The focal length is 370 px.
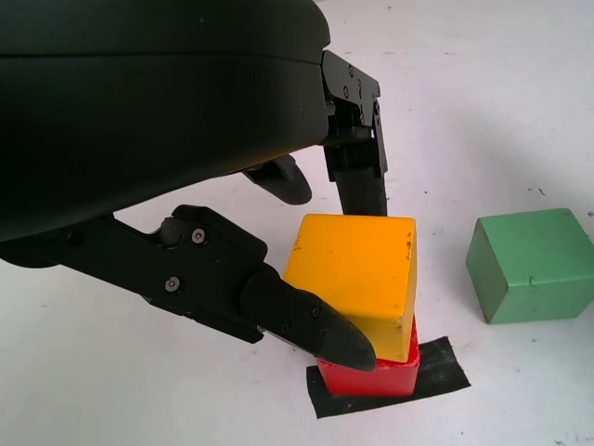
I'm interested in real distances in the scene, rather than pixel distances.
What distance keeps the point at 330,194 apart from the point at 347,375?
0.151 metres

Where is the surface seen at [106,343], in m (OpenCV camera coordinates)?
(-0.128, 0.083, 0.243)

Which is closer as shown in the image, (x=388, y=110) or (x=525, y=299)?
(x=525, y=299)

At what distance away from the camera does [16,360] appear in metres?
0.247

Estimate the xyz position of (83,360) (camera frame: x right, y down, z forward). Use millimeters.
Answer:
(-141, 93, 238)

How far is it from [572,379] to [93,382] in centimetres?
28.5

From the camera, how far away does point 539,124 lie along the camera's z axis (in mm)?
323

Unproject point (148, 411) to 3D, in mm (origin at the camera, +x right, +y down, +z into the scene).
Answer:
(-88, 113, 213)

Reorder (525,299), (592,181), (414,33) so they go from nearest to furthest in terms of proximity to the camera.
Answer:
1. (525,299)
2. (592,181)
3. (414,33)

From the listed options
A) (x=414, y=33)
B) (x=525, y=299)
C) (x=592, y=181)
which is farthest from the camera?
(x=414, y=33)

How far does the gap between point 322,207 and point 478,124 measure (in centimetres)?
17.4

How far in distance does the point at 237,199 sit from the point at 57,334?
0.535 ft

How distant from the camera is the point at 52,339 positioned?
0.252m

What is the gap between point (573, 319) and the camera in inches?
8.71

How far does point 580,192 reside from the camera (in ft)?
0.898

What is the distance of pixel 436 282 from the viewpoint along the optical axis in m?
0.251

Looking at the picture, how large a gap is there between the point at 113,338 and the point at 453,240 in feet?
0.820

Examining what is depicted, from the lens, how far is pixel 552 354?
0.212 m

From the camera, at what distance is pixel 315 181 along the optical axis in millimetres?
311

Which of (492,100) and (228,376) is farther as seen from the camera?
(492,100)

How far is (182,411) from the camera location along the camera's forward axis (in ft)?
0.692

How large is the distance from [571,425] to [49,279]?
359 millimetres

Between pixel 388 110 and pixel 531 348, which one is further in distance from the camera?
pixel 388 110
